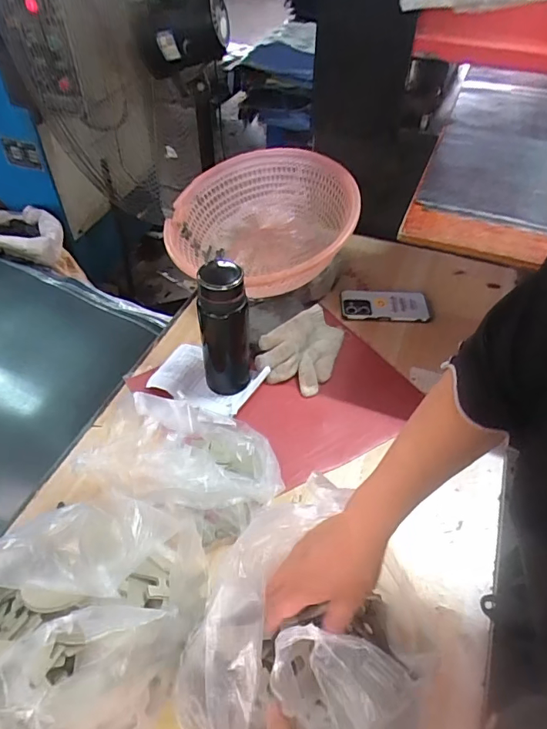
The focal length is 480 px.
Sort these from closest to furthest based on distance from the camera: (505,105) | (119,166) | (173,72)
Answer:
(505,105) < (173,72) < (119,166)

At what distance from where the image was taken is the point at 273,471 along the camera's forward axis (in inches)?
25.60

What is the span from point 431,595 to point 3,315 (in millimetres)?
1165

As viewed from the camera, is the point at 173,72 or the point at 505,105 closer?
the point at 505,105

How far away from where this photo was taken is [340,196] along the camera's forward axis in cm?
86.7

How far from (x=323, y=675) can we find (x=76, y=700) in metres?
0.213

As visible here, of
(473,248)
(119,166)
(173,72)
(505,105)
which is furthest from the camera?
(119,166)

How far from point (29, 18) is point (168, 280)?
118.9 cm

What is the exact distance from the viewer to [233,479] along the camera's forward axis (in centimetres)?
60.9

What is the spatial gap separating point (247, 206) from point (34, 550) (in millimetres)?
740

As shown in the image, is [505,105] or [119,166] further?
[119,166]

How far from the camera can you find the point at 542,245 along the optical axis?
66.1 centimetres

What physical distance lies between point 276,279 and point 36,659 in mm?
528

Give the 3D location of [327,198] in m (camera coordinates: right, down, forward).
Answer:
(0.100, -0.311, 0.908)

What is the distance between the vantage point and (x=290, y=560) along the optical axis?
422 millimetres

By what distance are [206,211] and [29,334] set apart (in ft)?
1.918

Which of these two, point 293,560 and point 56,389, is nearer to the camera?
point 293,560

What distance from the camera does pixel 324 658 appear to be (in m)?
0.358

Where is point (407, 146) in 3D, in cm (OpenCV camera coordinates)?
(27.8, -45.3, 101.0)

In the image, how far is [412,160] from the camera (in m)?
1.033

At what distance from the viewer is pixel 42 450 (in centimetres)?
101.6

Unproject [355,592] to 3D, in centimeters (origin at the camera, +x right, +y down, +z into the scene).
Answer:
(6.8, 19.0, 40.4)

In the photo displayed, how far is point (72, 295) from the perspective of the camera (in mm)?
1351
